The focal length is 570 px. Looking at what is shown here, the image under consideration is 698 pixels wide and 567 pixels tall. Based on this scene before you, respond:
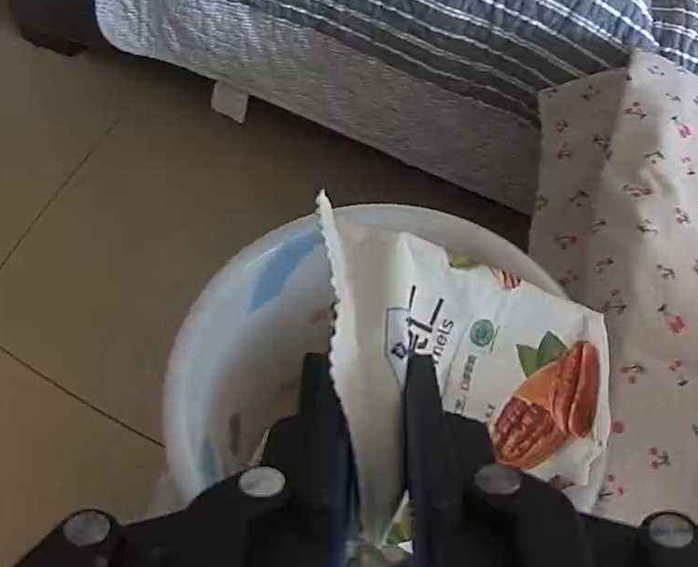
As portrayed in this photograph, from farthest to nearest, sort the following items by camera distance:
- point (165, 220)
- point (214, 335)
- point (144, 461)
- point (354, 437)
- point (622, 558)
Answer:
point (165, 220), point (144, 461), point (214, 335), point (354, 437), point (622, 558)

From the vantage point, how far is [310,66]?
1.740 feet

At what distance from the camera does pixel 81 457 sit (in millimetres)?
475

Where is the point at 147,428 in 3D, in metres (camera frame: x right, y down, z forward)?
(-0.190, 0.139, 0.501)

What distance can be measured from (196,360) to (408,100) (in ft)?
1.213

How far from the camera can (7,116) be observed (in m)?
0.644

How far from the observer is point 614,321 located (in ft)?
0.863

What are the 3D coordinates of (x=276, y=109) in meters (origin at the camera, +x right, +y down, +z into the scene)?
(-0.095, -0.222, 0.702)

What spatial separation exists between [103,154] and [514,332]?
62.6 centimetres

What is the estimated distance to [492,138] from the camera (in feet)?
1.681

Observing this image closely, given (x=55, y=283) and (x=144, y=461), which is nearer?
(x=144, y=461)

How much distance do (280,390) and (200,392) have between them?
0.142 m

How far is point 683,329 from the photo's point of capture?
259 mm

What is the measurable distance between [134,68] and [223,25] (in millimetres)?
264

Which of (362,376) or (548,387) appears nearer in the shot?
(362,376)

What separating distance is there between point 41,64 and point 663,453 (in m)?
0.855

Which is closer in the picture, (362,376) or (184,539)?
(184,539)

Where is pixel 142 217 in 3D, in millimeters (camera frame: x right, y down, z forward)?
(-233, -71, 606)

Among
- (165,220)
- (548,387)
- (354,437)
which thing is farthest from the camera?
(165,220)

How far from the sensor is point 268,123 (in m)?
0.689

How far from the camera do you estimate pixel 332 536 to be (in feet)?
0.254

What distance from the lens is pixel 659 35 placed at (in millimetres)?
378

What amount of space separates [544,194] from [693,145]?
123mm
